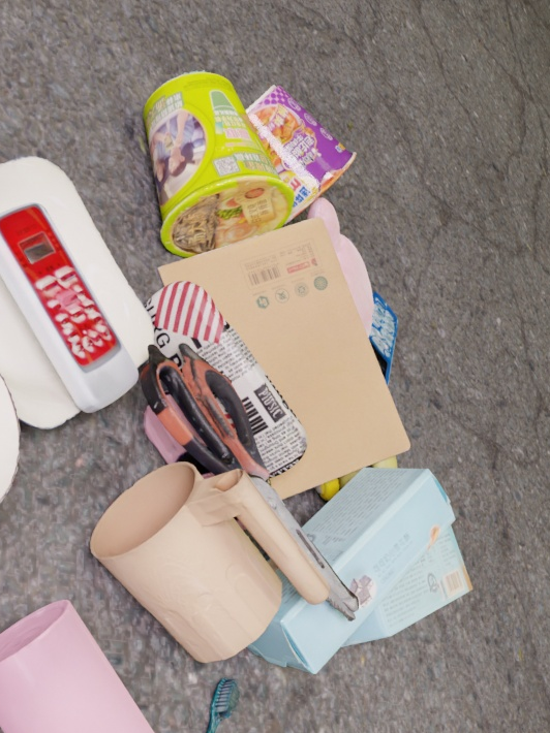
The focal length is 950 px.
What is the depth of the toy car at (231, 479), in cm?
68.1
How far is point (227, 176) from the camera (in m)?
0.720
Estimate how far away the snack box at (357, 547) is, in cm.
69.6
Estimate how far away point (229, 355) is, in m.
0.660
